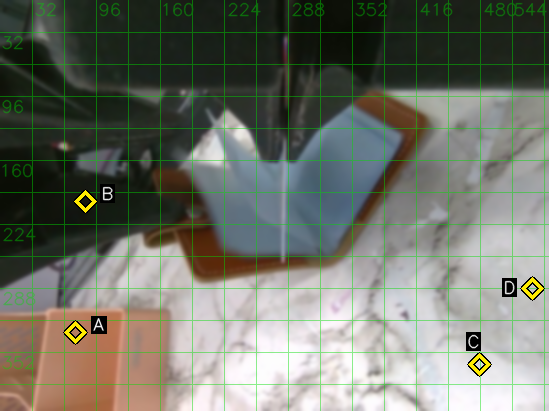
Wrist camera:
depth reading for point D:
0.131 m
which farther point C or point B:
point B
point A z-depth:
0.323 m
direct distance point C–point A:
0.316 m
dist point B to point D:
0.190 m
